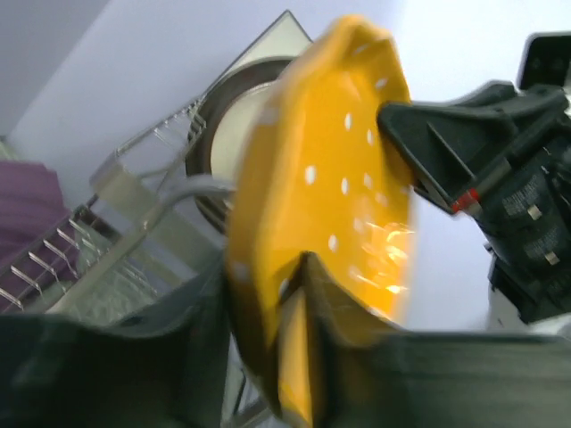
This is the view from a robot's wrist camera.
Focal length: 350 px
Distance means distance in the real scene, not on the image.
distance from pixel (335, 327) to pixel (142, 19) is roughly 72 centimeters
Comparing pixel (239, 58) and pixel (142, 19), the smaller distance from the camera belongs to pixel (239, 58).
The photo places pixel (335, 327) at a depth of 7 centimeters.
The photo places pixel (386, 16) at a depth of 59 centimeters.
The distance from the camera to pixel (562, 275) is 29 centimeters.
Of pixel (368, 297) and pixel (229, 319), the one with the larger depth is pixel (368, 297).
